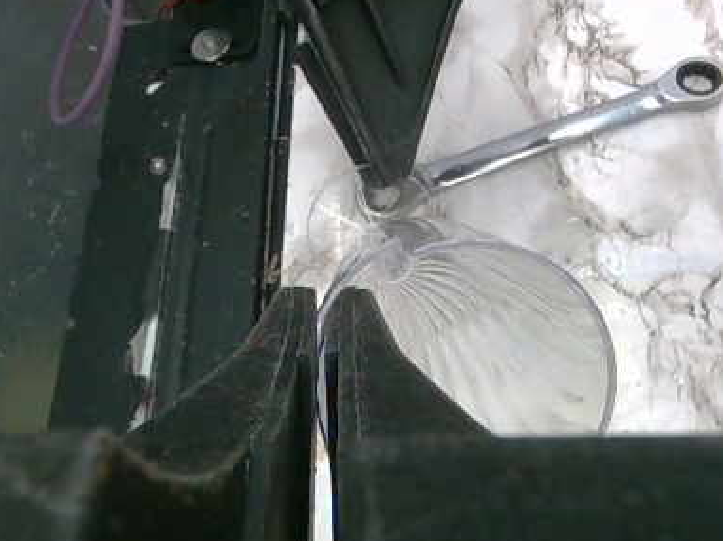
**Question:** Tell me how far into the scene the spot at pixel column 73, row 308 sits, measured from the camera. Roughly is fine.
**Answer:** I'd say 47 cm.

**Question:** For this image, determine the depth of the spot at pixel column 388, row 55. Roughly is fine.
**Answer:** Around 28 cm.

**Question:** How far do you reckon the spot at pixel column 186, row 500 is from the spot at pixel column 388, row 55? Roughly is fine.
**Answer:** They're about 26 cm apart.

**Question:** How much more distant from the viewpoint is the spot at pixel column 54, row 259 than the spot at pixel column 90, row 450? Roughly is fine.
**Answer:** 46 cm more distance.

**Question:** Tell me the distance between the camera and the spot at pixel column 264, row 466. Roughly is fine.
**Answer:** 7 cm.

